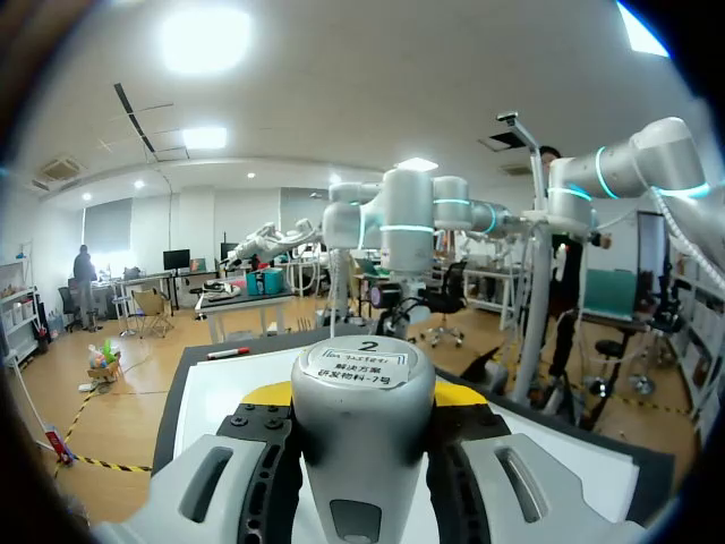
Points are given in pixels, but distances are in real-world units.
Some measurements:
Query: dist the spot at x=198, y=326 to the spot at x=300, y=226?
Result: about 2.73 m
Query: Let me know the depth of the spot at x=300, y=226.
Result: about 1.62 m
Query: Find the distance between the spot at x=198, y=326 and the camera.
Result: about 2.95 m
